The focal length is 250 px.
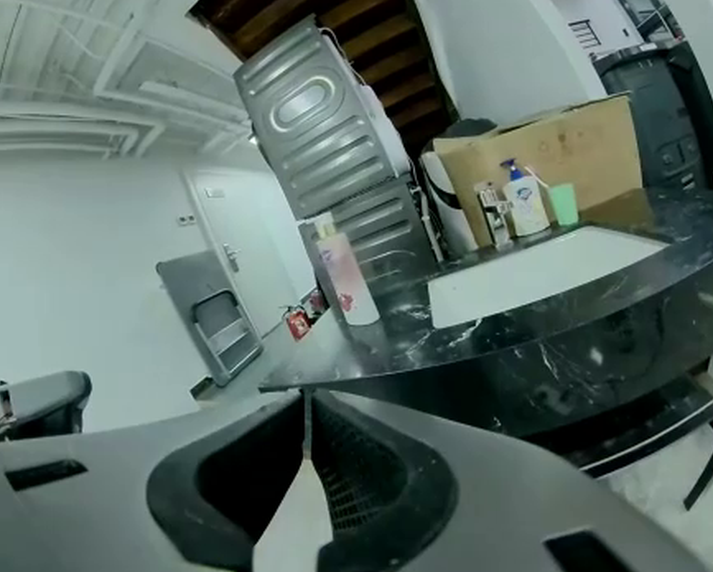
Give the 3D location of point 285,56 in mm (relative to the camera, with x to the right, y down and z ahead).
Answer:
(-265, -1003, 807)

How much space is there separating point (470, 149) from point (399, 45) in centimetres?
169.8

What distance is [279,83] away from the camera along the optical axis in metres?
0.855

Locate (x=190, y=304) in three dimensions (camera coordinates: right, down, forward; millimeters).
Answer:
(-1275, 158, 1653)

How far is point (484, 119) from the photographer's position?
1.302 metres

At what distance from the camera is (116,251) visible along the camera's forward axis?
1329 millimetres

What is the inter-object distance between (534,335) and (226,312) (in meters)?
2.181

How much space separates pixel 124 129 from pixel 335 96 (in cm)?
178.9

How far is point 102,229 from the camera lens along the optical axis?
4.078ft

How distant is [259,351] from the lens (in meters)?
2.239

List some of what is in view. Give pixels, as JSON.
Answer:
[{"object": "worktop", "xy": [568, 333]}]

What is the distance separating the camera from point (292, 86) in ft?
2.799

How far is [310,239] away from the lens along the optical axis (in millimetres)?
1079

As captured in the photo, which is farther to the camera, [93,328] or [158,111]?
[158,111]

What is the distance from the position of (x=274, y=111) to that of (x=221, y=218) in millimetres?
1929

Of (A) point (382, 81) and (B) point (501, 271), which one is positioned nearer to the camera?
(B) point (501, 271)

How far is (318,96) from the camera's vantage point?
85.6 cm
